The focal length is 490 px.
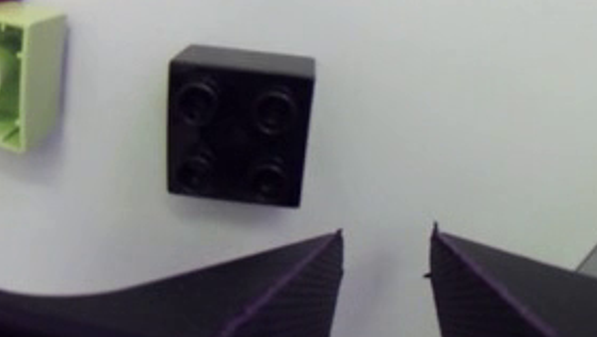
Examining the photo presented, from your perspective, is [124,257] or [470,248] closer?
[470,248]

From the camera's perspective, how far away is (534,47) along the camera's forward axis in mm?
111

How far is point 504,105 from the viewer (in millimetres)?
118

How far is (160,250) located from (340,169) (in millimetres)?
59

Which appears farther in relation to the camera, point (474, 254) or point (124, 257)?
point (124, 257)

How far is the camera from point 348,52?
0.114 meters

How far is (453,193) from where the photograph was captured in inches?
5.08

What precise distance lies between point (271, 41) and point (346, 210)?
0.049 meters

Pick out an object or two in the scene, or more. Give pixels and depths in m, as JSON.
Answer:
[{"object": "pale green brick", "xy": [1, 77], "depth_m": 0.097}, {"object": "black square brick", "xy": [241, 124], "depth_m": 0.102}]

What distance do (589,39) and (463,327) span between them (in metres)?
0.083

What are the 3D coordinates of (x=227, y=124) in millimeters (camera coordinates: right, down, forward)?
(-15, -9, 102)

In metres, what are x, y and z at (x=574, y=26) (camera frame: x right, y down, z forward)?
(0.072, -0.036, 0.108)

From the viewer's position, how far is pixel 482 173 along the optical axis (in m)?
0.127

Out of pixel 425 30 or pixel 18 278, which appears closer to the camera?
pixel 425 30

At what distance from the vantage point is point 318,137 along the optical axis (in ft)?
0.405

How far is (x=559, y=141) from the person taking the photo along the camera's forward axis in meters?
0.122

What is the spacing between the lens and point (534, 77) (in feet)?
0.375

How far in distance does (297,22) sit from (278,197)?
41 millimetres
